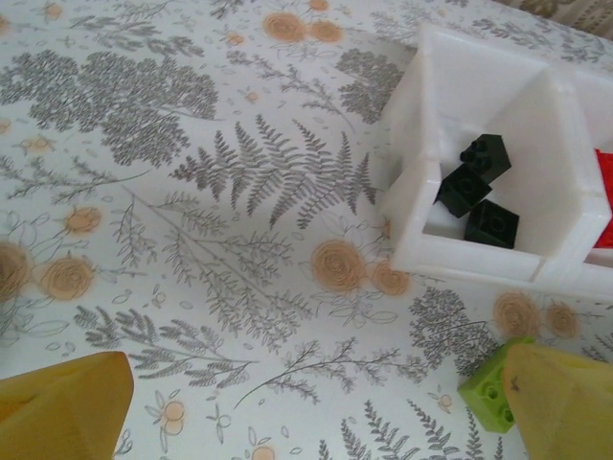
<question>Work out how far the surface at 278,142 is from the camera's viewpoint. Give it in inches. Just the number.</question>
<answer>11.9</answer>
<question>How far into the scene is the surface at 448,74, counting from the camera? Give it in inches. Just the number.</question>
<answer>12.0</answer>
<question>The surface at 161,350 further away than the surface at 554,318?</question>
<answer>No</answer>
<question>Which is the closer of the two, the surface at 205,230 or the surface at 305,146?</question>
<answer>surface at 205,230</answer>
<question>how far between the surface at 38,74 and the surface at 278,142
Give it in inches. Just the number.</question>
<answer>7.3</answer>
